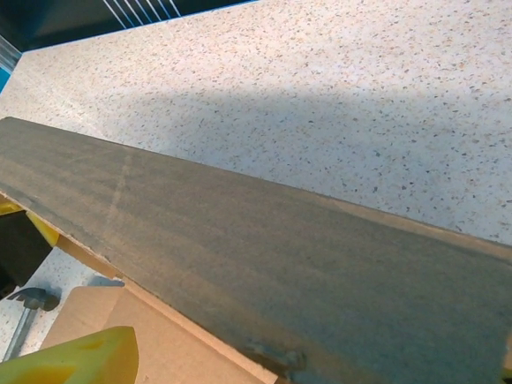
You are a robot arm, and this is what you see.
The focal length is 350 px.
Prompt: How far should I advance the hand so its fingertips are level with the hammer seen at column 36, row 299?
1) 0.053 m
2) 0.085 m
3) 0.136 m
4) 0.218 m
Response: 4) 0.218 m

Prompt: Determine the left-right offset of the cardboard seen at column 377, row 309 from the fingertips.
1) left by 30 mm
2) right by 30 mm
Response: 2) right by 30 mm

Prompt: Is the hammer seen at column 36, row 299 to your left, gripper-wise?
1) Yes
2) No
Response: 1) Yes

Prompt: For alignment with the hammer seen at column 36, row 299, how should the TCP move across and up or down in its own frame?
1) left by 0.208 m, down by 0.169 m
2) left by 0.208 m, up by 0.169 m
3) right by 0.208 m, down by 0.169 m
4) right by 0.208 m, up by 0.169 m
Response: 1) left by 0.208 m, down by 0.169 m

